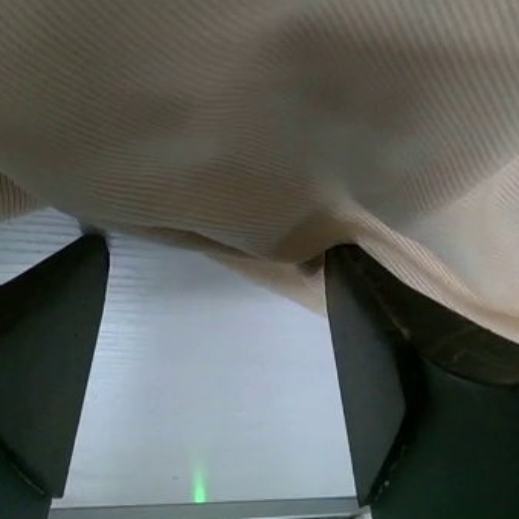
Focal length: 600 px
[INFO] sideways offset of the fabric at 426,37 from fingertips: 34 mm right
